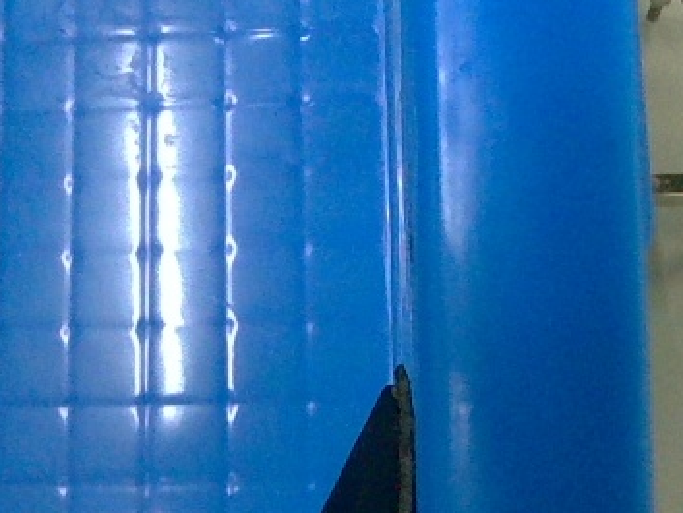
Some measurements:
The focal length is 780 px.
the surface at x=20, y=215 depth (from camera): 219 millimetres.
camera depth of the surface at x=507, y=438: 62 millimetres.
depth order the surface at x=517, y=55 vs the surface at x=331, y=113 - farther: The surface at x=331, y=113.
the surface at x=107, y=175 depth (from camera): 221 millimetres.
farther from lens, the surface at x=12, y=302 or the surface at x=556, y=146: The surface at x=12, y=302.
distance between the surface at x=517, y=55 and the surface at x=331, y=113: 167 millimetres.
